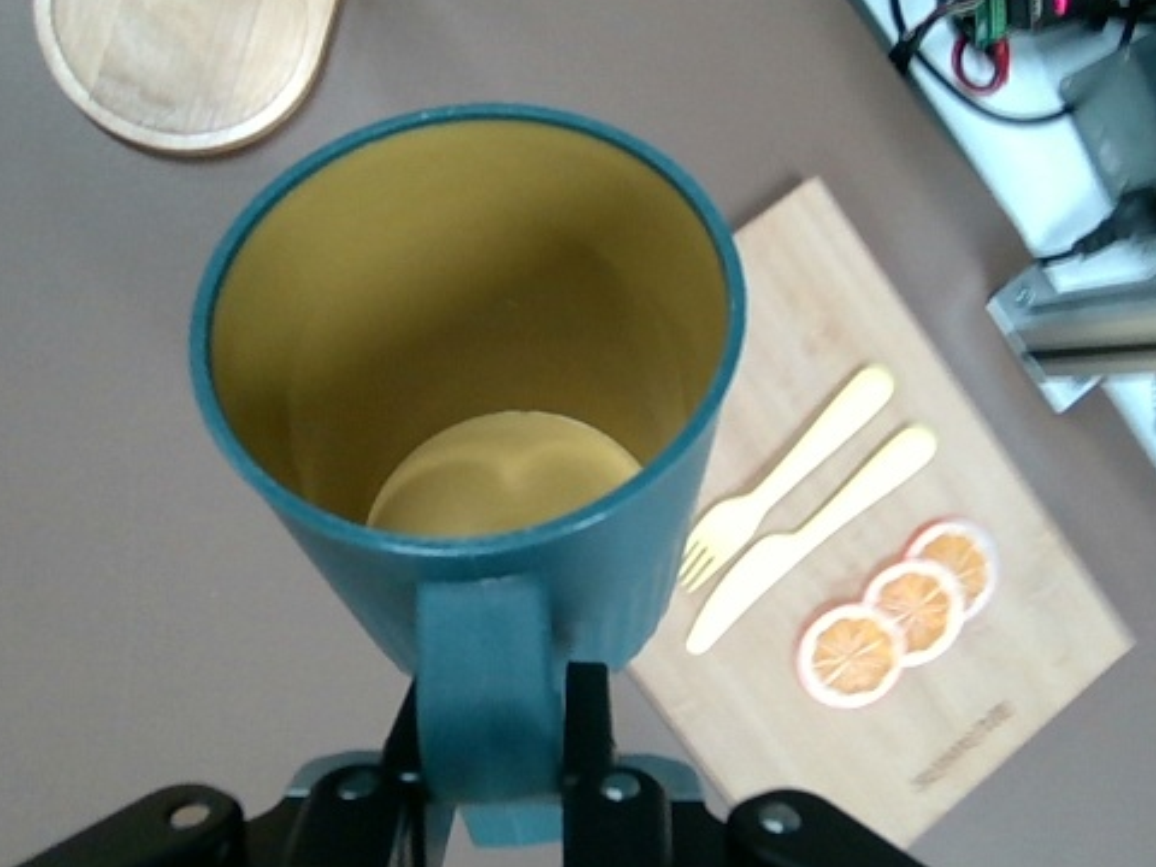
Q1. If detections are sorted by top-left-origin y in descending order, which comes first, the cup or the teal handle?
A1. The teal handle

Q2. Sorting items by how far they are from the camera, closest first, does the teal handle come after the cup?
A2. No

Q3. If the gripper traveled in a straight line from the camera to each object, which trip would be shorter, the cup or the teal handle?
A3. The teal handle

